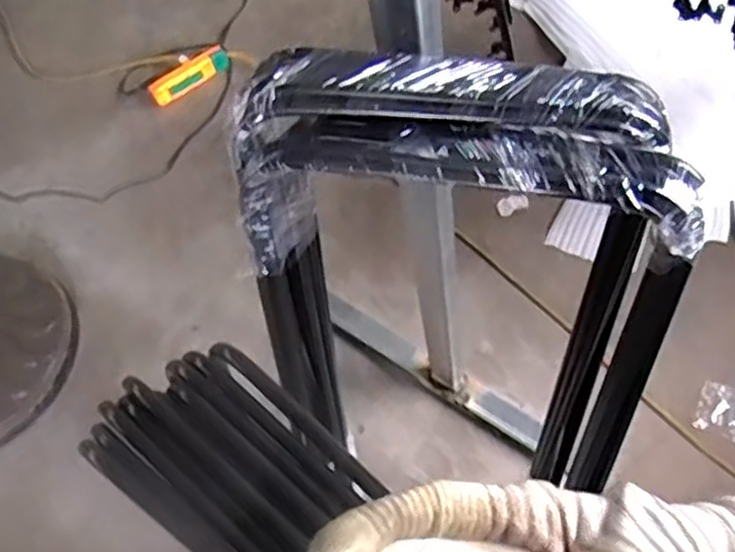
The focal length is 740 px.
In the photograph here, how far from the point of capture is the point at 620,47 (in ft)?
5.376

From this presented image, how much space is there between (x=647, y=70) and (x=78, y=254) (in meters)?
1.292

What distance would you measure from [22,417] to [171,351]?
0.280 meters

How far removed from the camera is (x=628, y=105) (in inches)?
21.08

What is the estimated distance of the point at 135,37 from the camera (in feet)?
6.020

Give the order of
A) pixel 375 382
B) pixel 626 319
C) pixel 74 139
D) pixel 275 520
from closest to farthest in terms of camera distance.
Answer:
pixel 275 520 < pixel 626 319 < pixel 375 382 < pixel 74 139

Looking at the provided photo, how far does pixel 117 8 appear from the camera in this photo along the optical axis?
194.4 centimetres

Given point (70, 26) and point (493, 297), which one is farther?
point (70, 26)

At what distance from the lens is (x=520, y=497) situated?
264 millimetres

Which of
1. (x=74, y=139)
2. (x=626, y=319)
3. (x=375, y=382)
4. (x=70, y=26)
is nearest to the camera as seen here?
(x=626, y=319)

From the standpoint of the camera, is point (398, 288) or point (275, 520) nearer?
point (275, 520)

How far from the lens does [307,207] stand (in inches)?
25.48

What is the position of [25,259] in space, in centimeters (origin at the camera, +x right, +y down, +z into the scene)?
(-72.1, -3.6, 161.4)

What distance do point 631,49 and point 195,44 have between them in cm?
103.0

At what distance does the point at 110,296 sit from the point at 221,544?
3.966 ft

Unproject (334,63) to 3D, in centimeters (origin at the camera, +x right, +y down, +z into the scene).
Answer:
(-2.5, -16.6, 58.0)

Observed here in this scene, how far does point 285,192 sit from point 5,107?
4.777 ft

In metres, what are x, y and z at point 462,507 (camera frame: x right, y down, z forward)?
(0.033, 0.081, 0.257)

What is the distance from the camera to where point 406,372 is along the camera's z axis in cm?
134.7

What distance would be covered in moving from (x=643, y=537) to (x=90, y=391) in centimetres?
131.8

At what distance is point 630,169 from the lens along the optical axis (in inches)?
20.23

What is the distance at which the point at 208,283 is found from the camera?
146.9cm

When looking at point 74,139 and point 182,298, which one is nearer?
point 182,298
